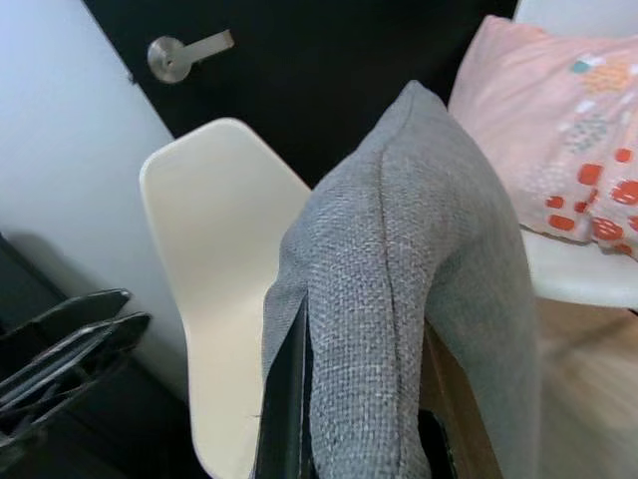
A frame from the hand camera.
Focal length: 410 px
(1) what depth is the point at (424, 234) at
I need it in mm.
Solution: about 86 mm
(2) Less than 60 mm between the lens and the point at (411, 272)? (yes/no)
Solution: no
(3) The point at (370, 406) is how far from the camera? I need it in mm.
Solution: about 61 mm
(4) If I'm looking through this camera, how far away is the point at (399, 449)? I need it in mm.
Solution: about 58 mm
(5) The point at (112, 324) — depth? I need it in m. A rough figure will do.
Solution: about 0.20 m
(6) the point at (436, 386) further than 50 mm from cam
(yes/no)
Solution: yes
